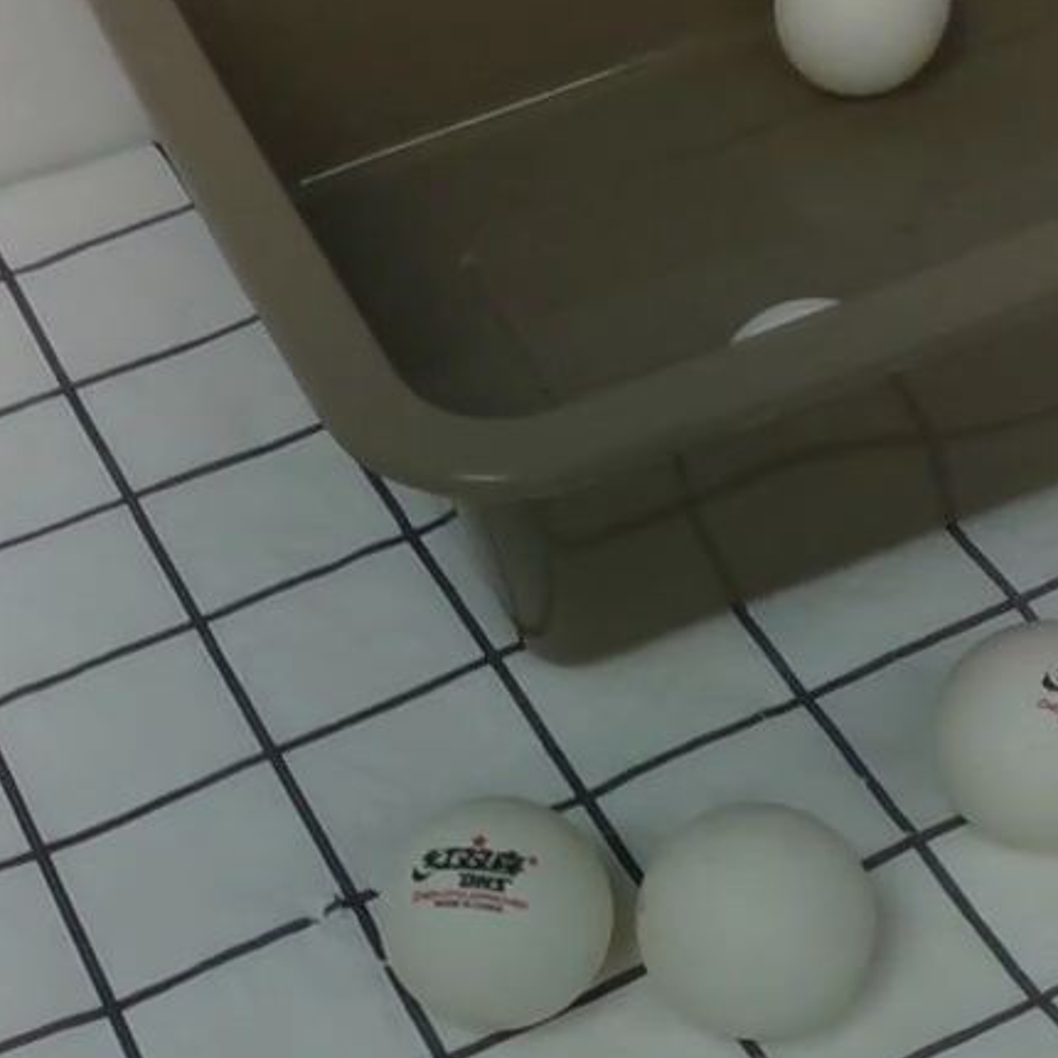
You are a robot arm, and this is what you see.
The width across the table tennis ball at pixel <754, 894> works out to 4 cm.
The table tennis ball at pixel <754, 894> sits 36 cm from the camera.
